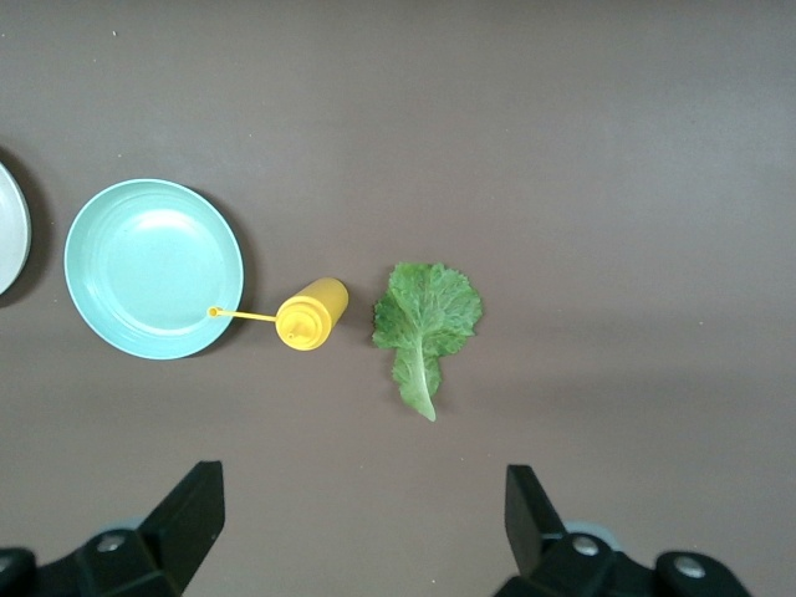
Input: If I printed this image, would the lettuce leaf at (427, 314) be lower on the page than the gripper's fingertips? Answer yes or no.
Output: no
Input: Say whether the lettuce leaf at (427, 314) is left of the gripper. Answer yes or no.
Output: no
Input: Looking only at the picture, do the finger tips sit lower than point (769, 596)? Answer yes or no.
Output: no
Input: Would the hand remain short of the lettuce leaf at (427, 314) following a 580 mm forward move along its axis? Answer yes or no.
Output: no
